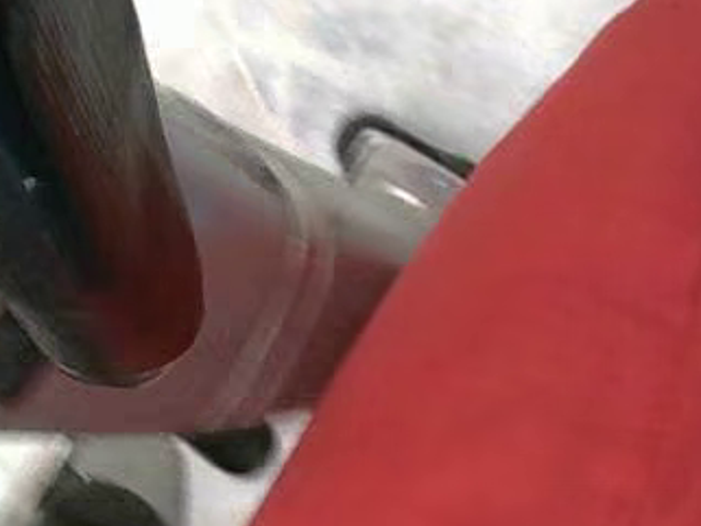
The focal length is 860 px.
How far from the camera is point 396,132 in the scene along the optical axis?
70.2 cm

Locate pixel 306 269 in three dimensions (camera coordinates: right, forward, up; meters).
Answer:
(-0.011, 0.227, -0.002)

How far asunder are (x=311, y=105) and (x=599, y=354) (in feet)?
1.910

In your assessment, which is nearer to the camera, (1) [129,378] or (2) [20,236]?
(2) [20,236]

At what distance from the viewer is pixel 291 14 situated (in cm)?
72.1

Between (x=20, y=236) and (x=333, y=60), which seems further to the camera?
(x=333, y=60)

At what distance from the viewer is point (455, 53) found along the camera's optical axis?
69.1cm

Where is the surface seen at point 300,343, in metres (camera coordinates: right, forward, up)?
(-0.013, 0.232, -0.022)

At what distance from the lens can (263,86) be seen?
2.389ft

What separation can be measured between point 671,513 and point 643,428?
0.016 meters

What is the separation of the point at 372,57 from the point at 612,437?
589 mm

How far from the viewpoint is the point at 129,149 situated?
0.244 feet

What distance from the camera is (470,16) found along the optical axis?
687 mm

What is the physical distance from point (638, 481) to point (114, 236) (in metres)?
0.108

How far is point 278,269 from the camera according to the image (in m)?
0.218

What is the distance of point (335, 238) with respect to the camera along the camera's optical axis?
9.42 inches

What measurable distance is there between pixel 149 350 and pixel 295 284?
5.12 inches

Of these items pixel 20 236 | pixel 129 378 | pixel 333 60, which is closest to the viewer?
pixel 20 236

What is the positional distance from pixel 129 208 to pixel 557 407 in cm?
10.1

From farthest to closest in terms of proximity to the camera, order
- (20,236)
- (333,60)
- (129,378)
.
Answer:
(333,60), (129,378), (20,236)

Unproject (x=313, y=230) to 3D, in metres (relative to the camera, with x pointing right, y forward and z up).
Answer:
(-0.009, 0.232, 0.008)

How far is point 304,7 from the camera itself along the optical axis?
28.30 inches

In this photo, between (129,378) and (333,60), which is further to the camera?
(333,60)
